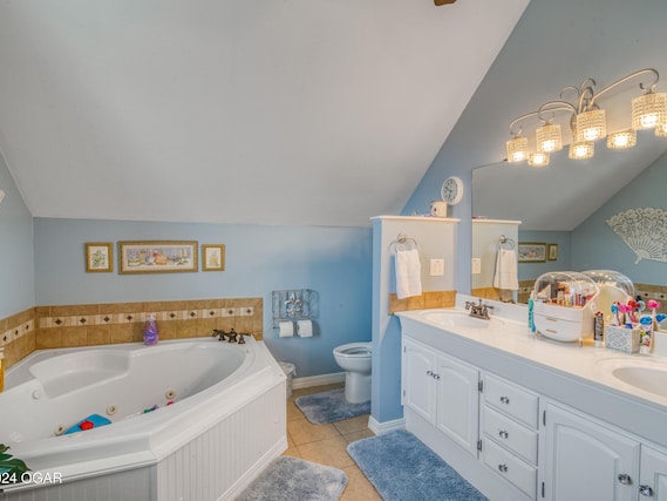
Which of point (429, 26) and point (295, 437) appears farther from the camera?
point (295, 437)

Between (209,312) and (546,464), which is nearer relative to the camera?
(546,464)

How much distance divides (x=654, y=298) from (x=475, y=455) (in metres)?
1.18

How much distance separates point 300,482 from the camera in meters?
2.13

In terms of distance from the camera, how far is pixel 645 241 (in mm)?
1692

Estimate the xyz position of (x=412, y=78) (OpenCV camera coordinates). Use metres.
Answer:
(0.52, -1.13, 2.44)

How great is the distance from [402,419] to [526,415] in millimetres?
1259

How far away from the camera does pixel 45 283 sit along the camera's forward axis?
2786 mm

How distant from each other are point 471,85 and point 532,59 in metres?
0.43

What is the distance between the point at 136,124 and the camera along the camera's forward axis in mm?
2317

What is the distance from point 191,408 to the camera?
1.84m

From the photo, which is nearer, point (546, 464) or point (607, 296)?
point (546, 464)

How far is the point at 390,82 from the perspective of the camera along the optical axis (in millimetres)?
2441

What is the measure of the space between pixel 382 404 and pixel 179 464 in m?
1.45

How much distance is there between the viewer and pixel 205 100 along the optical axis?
2.27m

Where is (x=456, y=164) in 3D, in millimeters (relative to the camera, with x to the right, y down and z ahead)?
(943, -654, 2821)

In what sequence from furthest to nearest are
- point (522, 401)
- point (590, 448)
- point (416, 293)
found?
point (416, 293) > point (522, 401) > point (590, 448)

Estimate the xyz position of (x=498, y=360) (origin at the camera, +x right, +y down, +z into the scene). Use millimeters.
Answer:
(818, 544, 1815)

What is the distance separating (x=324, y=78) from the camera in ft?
7.58

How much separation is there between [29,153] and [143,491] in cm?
204

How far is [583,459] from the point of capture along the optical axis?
1.40 metres

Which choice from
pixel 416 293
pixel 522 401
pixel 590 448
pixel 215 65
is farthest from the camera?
pixel 416 293

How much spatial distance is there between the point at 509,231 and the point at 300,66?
1.65 m
